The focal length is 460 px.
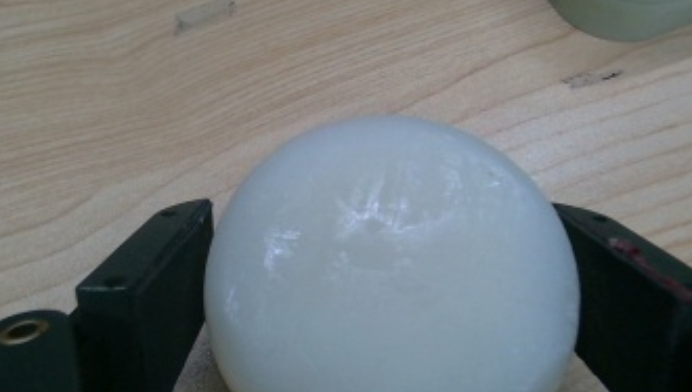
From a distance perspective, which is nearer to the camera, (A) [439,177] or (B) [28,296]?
(A) [439,177]

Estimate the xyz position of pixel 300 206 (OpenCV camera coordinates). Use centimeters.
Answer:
(-0.8, 0.2, 7.5)

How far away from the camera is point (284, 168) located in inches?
3.15

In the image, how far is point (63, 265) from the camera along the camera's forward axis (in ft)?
0.367

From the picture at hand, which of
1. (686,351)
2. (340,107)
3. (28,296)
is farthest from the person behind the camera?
(340,107)

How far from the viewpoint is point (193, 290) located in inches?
3.23

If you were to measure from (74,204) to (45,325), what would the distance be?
0.068m

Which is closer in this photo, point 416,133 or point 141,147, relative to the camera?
point 416,133

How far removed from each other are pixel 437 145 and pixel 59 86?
122 mm

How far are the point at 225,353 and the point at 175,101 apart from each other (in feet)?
0.295

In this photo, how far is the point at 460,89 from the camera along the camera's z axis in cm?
13.8

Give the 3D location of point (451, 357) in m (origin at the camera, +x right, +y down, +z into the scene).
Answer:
(0.016, 0.024, 0.067)

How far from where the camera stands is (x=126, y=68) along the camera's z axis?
141mm

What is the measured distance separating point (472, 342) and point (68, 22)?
6.36 inches

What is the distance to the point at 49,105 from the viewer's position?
13.4 cm

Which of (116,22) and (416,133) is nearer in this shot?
(416,133)

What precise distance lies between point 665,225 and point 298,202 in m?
0.099

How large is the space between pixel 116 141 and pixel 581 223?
12.0cm

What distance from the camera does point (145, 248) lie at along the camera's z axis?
74 millimetres

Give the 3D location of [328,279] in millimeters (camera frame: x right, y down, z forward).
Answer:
(-3, 13, 71)

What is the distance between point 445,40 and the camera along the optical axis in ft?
0.481

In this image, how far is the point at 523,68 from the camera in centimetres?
14.1

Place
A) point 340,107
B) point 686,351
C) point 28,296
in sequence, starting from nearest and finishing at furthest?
point 686,351
point 28,296
point 340,107
